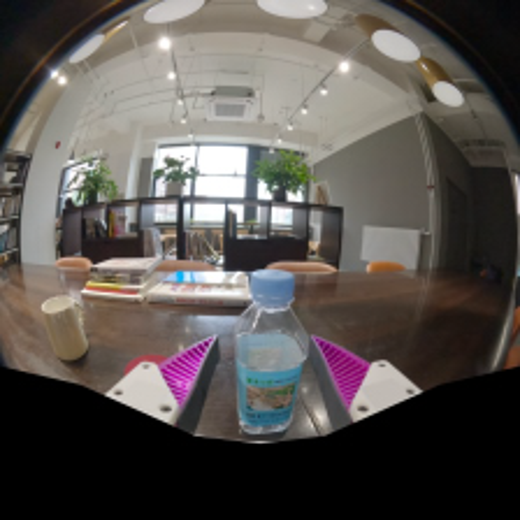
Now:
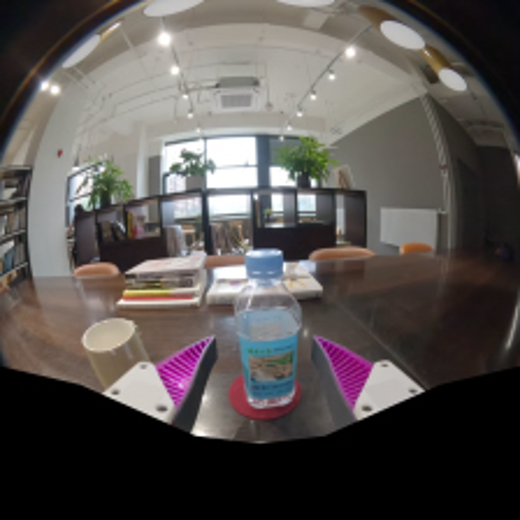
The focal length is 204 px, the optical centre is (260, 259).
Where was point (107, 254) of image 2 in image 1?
[89, 249]
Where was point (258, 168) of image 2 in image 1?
[247, 178]
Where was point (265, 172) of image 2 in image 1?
[253, 184]
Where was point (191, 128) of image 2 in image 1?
[184, 134]
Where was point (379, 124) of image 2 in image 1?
[370, 141]
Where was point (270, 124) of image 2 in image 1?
[261, 135]
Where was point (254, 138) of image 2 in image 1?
[246, 148]
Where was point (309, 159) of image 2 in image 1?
[287, 172]
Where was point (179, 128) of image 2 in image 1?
[174, 132]
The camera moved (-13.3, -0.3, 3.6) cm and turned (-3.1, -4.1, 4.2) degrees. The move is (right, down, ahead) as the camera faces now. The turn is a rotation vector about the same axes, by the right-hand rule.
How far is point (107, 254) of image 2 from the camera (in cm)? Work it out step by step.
Same point in image 1: (89, 249)
Lens distortion: too large to triangulate
Depth ≈ 149.8 cm
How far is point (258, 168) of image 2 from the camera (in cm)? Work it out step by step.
Same point in image 1: (247, 178)
Lens distortion: too large to triangulate
Depth ≈ 598.5 cm
